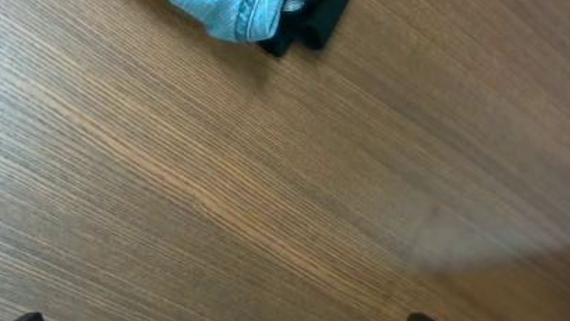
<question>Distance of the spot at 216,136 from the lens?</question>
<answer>291 millimeters.</answer>
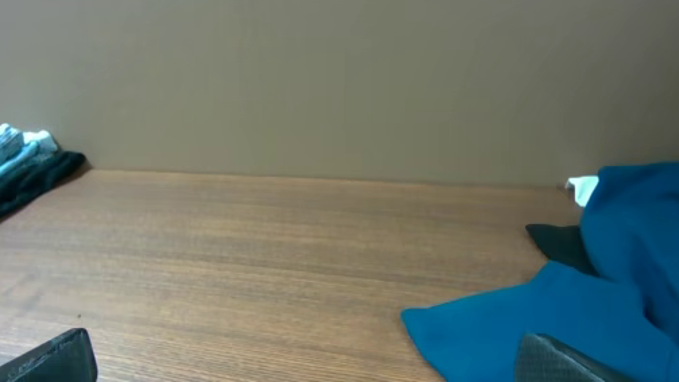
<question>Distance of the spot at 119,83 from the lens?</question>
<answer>632 millimeters.</answer>
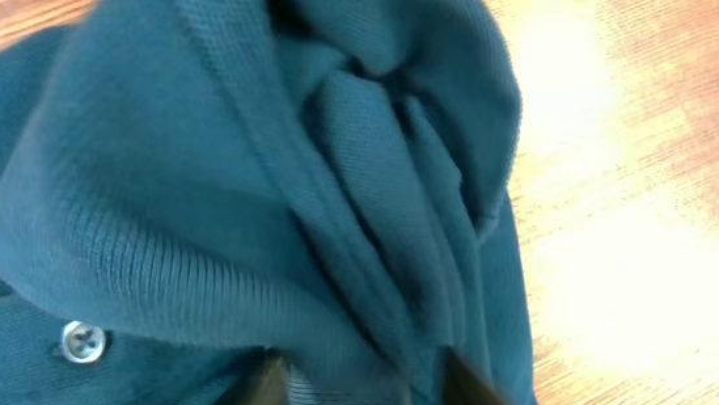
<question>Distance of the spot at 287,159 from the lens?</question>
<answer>117 millimeters.</answer>
